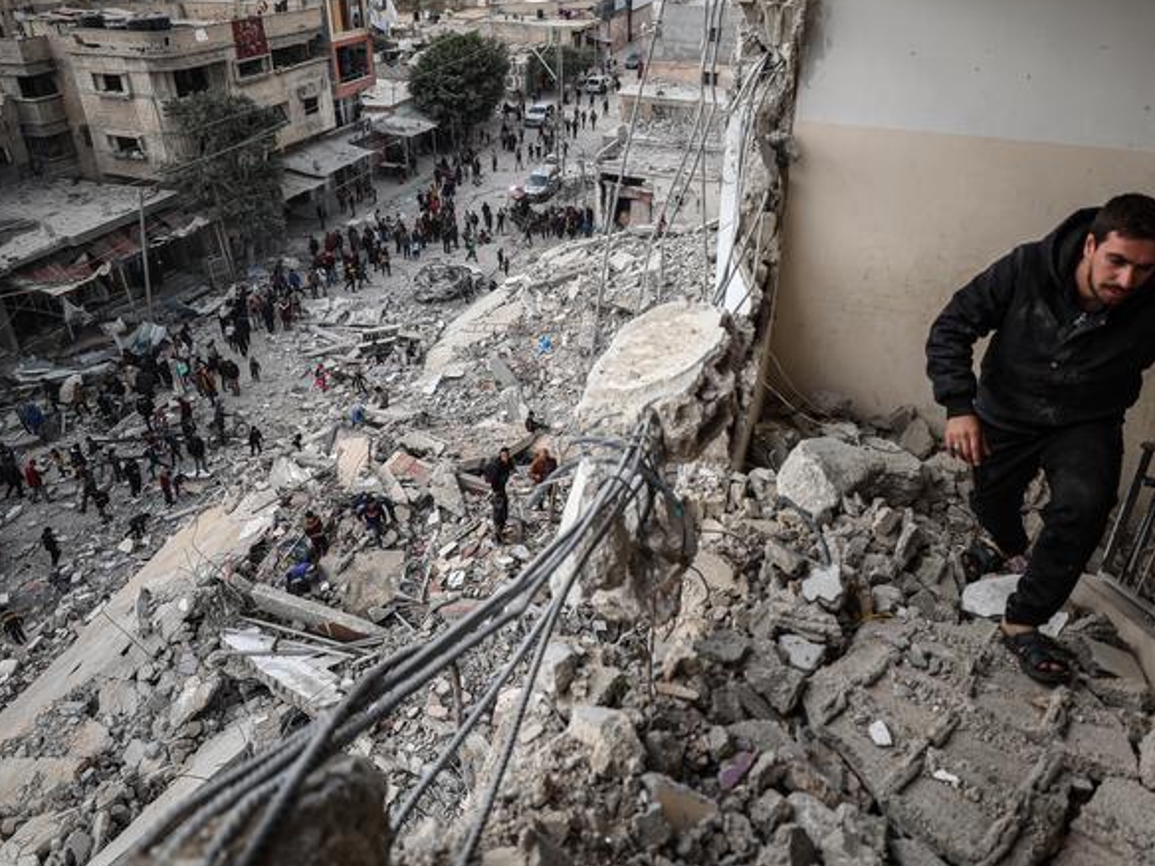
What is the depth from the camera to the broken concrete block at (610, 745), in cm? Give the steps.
Opposite edges: (570, 737), (640, 737)
Real size parallel to the image plane ≈ 22.7 cm
Size in pixels = 640 − 570 = 70 px
Focal length ≈ 810 px
Depth = focal length × real size / size in pixels = 810 × 22.7 / 70 = 262.7 cm
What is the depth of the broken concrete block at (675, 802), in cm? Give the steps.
Opposite edges: (641, 777), (718, 816)
Real size parallel to the image plane ≈ 26.7 cm
Size in pixels = √((718 − 641)² + (816 − 777)²) = 86 px
Depth = focal length × real size / size in pixels = 810 × 26.7 / 86 = 251.5 cm
